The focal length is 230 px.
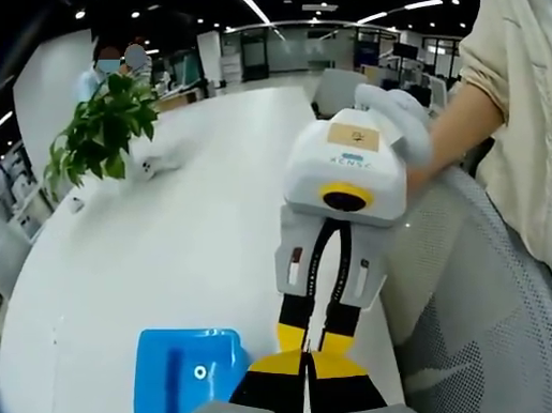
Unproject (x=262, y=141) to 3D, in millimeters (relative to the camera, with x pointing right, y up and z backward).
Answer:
(-45, 192, -650)

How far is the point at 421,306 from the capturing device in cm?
22.6

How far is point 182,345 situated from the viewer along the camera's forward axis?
0.209 metres

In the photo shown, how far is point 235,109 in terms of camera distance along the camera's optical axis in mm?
1043

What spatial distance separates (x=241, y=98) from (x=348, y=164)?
133.6cm

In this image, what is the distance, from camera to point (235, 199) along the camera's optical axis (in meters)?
0.441

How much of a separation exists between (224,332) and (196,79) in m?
1.808

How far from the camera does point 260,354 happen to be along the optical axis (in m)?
0.212

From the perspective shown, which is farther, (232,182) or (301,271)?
(232,182)

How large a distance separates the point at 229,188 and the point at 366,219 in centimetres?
37.3

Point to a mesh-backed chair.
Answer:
(479, 317)

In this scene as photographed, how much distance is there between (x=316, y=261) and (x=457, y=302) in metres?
0.193

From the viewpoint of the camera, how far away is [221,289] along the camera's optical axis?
28.7cm

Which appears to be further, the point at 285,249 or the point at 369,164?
the point at 285,249

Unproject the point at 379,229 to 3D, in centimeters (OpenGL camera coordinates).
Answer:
(7.2, -1.5, -14.5)

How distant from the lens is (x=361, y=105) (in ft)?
0.373

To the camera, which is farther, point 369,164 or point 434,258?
point 434,258

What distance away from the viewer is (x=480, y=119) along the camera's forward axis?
170mm
